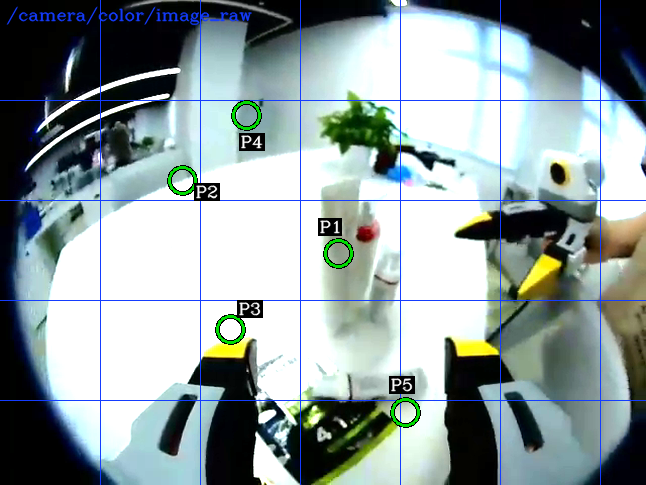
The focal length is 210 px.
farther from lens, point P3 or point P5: point P3
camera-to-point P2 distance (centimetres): 81.6
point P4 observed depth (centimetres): 258.5
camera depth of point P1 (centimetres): 18.3
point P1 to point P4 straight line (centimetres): 350.5
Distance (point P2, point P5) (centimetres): 121.3
